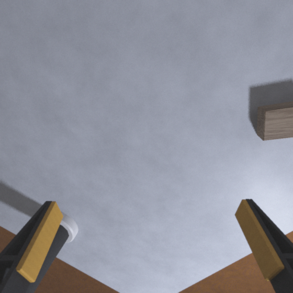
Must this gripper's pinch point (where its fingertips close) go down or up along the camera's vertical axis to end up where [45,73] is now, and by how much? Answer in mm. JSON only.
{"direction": "up", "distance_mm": 149}

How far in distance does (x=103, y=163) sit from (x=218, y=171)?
0.670 ft

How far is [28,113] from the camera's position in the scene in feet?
0.997

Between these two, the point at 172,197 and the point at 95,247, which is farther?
the point at 95,247

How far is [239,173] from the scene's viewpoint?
276 millimetres

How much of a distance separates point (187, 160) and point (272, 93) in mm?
147

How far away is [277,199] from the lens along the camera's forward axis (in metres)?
0.283

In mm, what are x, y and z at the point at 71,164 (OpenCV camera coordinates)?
(-148, 36, 336)

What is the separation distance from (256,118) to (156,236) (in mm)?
307

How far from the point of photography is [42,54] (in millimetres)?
254

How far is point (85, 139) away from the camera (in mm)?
304

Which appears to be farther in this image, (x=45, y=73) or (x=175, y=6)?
(x=45, y=73)

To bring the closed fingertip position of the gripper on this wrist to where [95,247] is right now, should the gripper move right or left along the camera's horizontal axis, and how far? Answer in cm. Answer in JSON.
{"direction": "left", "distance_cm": 13.6}

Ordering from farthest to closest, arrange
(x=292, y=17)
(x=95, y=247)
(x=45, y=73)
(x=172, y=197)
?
(x=95, y=247)
(x=172, y=197)
(x=45, y=73)
(x=292, y=17)

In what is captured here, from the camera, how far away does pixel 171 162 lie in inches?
11.47

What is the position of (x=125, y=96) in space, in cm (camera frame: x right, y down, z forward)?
(-3.1, -7.6, 25.7)

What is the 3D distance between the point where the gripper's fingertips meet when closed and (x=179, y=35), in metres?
0.211

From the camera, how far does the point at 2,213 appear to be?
1.495ft

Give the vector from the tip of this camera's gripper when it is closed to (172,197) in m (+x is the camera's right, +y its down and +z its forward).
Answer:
(0.048, 0.062, 0.226)

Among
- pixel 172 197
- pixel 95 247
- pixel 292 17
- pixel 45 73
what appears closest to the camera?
pixel 292 17

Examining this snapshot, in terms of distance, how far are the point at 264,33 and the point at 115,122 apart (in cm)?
22.3

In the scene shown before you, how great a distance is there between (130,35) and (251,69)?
0.161 m

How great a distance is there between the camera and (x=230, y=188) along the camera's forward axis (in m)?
0.291

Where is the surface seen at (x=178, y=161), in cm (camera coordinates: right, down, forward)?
(5.5, 2.6, 28.8)

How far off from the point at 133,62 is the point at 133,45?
0.065ft

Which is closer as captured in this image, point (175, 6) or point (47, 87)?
point (175, 6)

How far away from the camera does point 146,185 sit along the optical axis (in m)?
0.323
